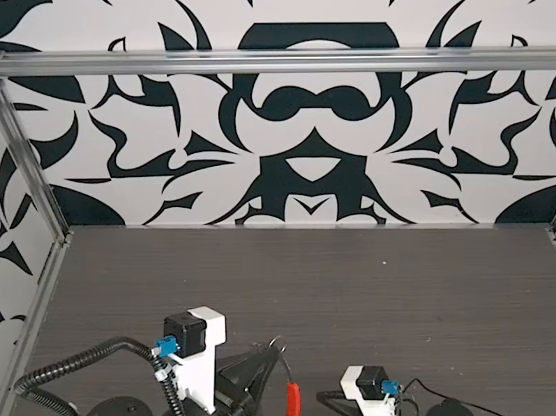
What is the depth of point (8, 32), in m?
0.924
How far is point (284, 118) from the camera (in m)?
1.063
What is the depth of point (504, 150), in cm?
113.5
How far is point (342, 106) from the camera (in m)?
1.059
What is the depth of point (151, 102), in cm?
103.8
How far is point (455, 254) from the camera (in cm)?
123.5
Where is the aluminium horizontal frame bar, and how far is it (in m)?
(370, 59), 0.932 m
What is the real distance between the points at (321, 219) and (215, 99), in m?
0.372
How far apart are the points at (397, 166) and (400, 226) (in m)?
0.165
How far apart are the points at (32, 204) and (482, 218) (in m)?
1.039
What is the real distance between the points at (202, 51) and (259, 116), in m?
0.167
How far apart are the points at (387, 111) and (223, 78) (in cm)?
32.8
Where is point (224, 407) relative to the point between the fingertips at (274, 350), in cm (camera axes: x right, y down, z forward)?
-4.3, 4.0, -9.0
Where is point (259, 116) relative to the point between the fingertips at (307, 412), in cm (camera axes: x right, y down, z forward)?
-8.5, -50.6, 36.2
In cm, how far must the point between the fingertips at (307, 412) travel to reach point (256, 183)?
62.8
